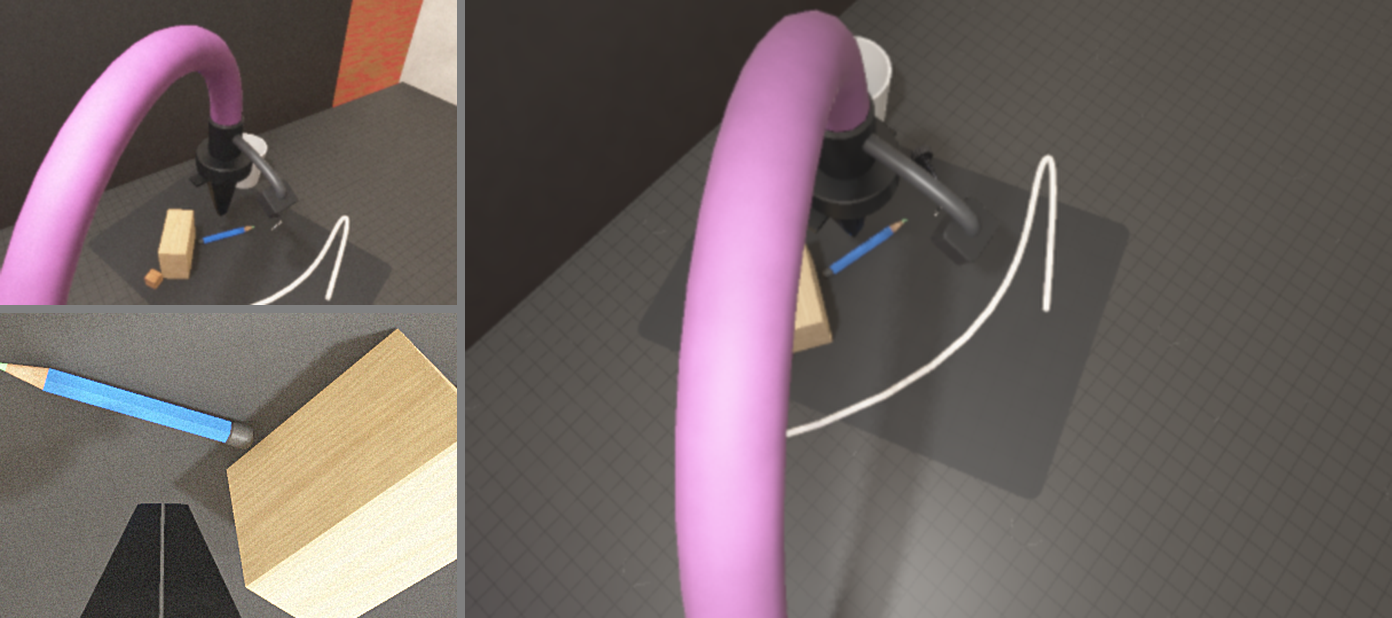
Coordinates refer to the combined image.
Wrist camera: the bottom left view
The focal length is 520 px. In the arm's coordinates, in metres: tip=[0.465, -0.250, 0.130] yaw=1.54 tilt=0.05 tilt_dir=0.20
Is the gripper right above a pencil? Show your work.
Pencil: pixel (133, 404)
Spot straight below the gripper: (162, 384)
Offset right in the image ≈ -0.012 m
Offset up in the image ≈ -0.004 m
Image right, in the arm's axes = (cos(yaw), sin(yaw)) = (cos(1.54), sin(1.54)) = (0.031, 1.000)
Image up, in the arm's axes = (-sin(yaw), cos(yaw)) = (-1.000, 0.031)
Move = offset right × image right + offset up × image up = -0.012 × (0.031, 1.000) + (-0.004) × (-1.000, 0.031) = (0.004, -0.012) m
New position = tip + move = (0.465, -0.250) + (0.004, -0.012) = (0.469, -0.262) m
Length of the move = √(0.004² + (-0.012)²) = 0.013 m
Lined up (within 0.02 m)? 0.013 < 0.02, so yes
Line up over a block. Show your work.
Block: pixel (372, 488)
Spot straight below the gripper: (162, 384)
Offset right in the image ≈ 0.065 m
Offset up in the image ≈ -0.001 m
Image right, in the arm's axes = (cos(yaw), sin(yaw)) = (cos(1.54), sin(1.54)) = (0.031, 1.000)
Image up, in the arm's axes = (-sin(yaw), cos(yaw)) = (-1.000, 0.031)
Move = offset right × image right + offset up × image up = 0.065 × (0.031, 1.000) + (-0.001) × (-1.000, 0.031) = (0.003, 0.065) m
New position = tip + move = (0.465, -0.250) + (0.003, 0.065) = (0.468, -0.185) m
Length of the move = √(0.003² + 0.065²) = 0.065 m
Lined up already (within 0.02 m)? 0.065 ≥ 0.02, so no
